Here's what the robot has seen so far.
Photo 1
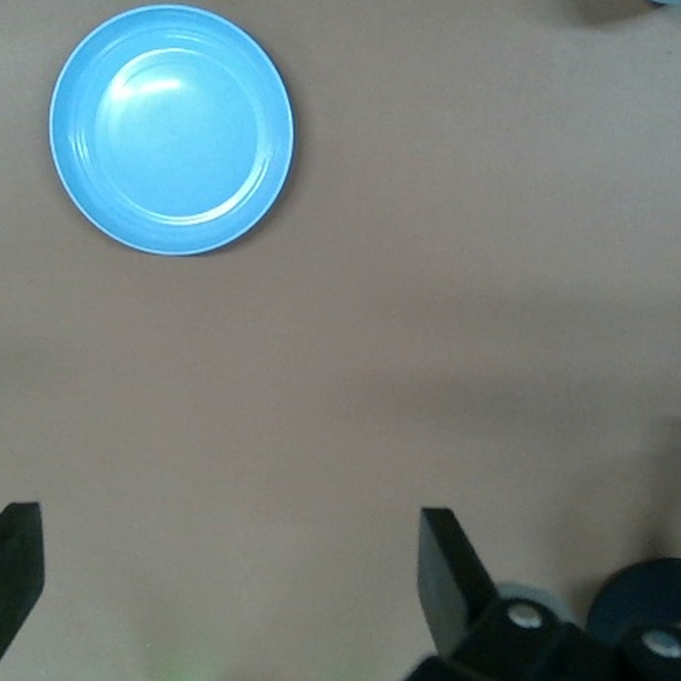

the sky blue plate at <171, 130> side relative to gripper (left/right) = left
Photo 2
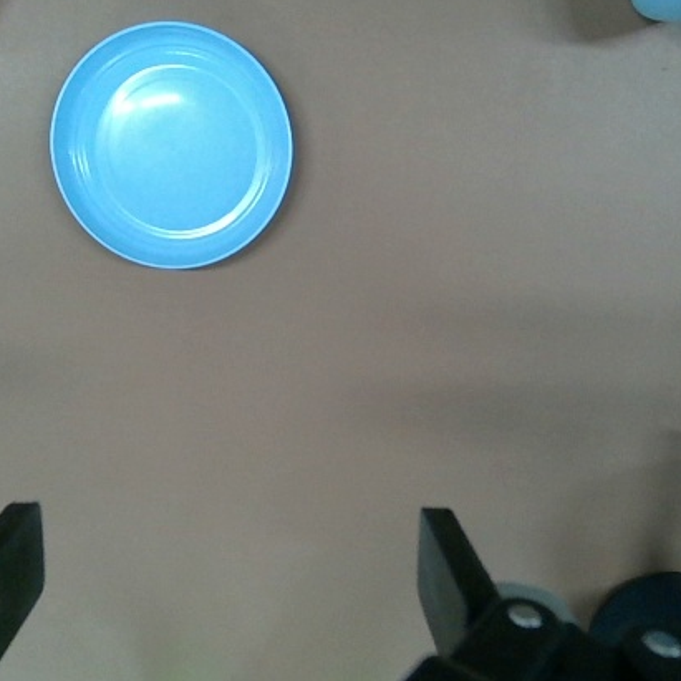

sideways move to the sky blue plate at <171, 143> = 3.0 in left
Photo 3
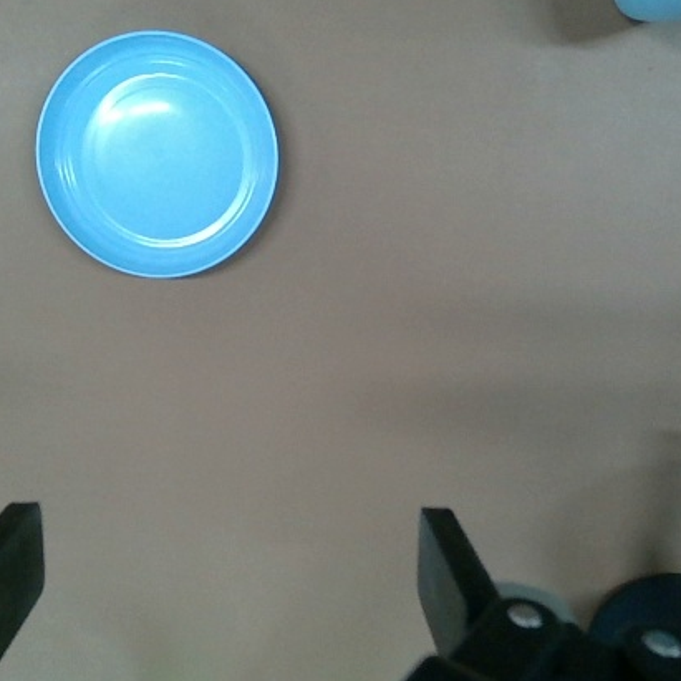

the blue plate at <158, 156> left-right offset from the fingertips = 3.5 in left
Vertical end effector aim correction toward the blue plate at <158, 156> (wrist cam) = up
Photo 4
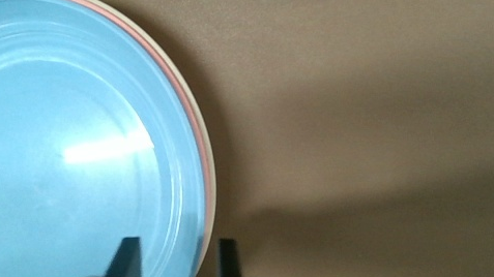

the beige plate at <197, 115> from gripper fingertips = 2.6 in
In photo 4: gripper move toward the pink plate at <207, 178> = 0.5 in right, 1.1 in up, 1.1 in forward
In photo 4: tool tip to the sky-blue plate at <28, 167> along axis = 2.8 in
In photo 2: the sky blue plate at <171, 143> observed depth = 21.3 in
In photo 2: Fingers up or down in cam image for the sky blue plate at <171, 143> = up
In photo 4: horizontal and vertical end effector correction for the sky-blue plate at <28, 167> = 3.6 in left, 0.9 in up
